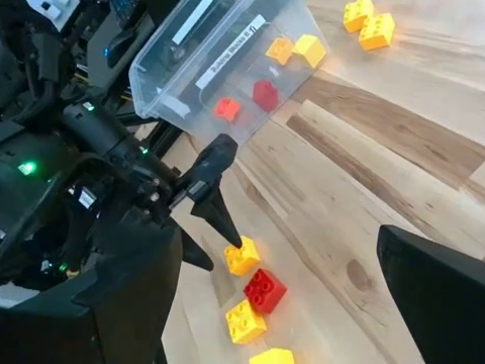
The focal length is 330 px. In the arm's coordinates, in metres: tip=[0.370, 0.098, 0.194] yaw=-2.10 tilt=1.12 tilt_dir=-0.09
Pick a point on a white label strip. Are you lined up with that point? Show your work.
White label strip: pixel (259, 21)
Where the gripper would land if it went straight down: (451, 326)
Error right in the image ≈ -0.073 m
Error up in the image ≈ 0.315 m
Image right, in the arm's axes = (cos(yaw), sin(yaw)) = (cos(-2.10), sin(-2.10)) = (-0.505, -0.863)
Image up, in the arm's axes = (-sin(yaw), cos(yaw)) = (0.863, -0.505)
Move = error right × image right + error up × image up = -0.073 × (-0.505, -0.863) + 0.315 × (0.863, -0.505) = (0.309, -0.096) m
Goal = tip + move = (0.370, 0.098) + (0.309, -0.096) = (0.679, 0.002) m
Distance to move = √(0.309² + (-0.096)²) = 0.324 m
Lined up (within 0.02 m)? 0.324 ≥ 0.02, so no
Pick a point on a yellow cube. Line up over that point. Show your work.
Yellow cube: pixel (375, 36)
Where the gripper would land if it went straight down: (451, 326)
Error right in the image ≈ 0.020 m (measured parallel to the ground, though from here the point appears left of the landing spot)
Error up in the image ≈ 0.308 m
Image right, in the arm's axes = (cos(yaw), sin(yaw)) = (cos(-2.10), sin(-2.10)) = (-0.505, -0.863)
Image up, in the arm's axes = (-sin(yaw), cos(yaw)) = (0.863, -0.505)
Move = error right × image right + error up × image up = 0.020 × (-0.505, -0.863) + 0.308 × (0.863, -0.505) = (0.256, -0.173) m
Goal = tip + move = (0.370, 0.098) + (0.256, -0.173) = (0.626, -0.075) m
Distance to move = √(0.256² + (-0.173)²) = 0.309 m
Lined up before the move (within 0.02 m)? 0.309 ≥ 0.02, so no
